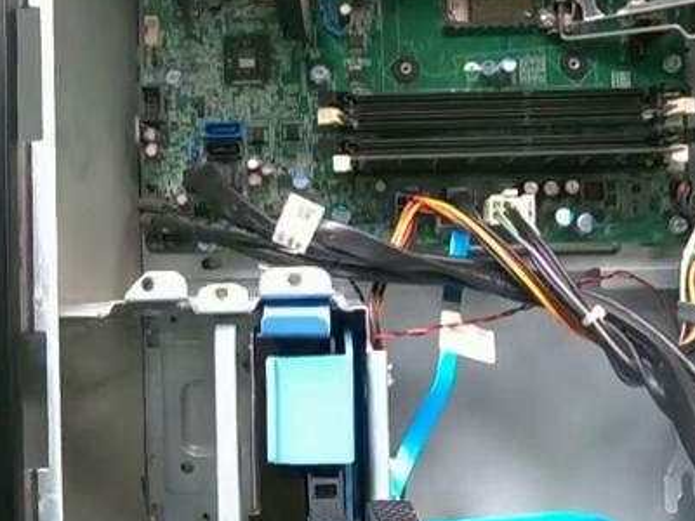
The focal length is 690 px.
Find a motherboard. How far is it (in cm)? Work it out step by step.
Location: (384, 23)
Endpoints: (141, 46), (687, 46)
Size in pixels = 687 − 141 = 546 px
Real size ≈ 24.3 cm
Depth = focal length × real size / size in pixels = 690 × 24.3 / 546 = 30.7 cm
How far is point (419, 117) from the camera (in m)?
0.300
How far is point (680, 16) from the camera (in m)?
0.287
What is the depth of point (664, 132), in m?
0.288
